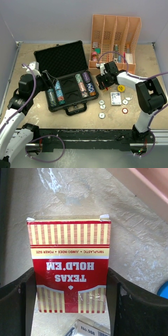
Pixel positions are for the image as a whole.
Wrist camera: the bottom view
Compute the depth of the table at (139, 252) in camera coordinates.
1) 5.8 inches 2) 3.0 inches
1)
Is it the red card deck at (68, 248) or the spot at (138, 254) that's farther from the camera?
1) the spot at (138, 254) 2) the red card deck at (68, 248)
1)
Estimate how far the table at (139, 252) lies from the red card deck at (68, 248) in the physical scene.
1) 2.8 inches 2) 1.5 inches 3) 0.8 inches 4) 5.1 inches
1)
